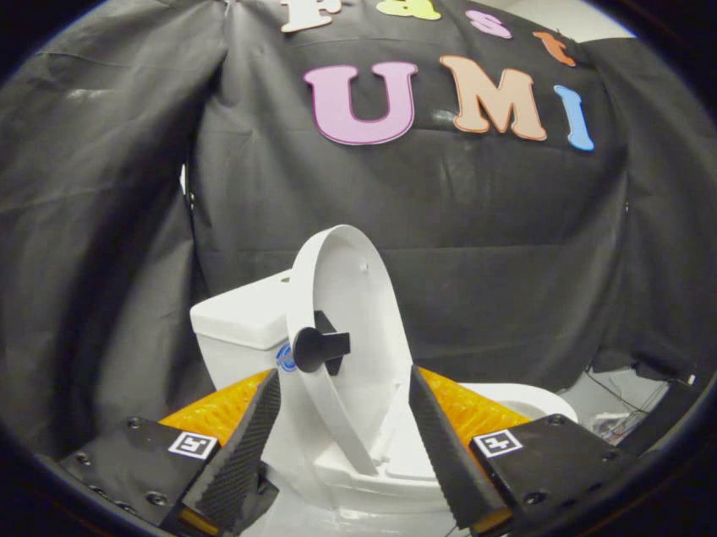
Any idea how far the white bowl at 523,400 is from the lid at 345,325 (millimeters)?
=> 429
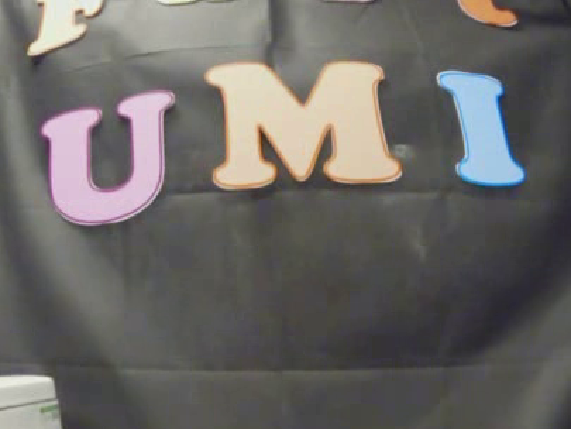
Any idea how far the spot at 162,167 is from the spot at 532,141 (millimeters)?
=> 754
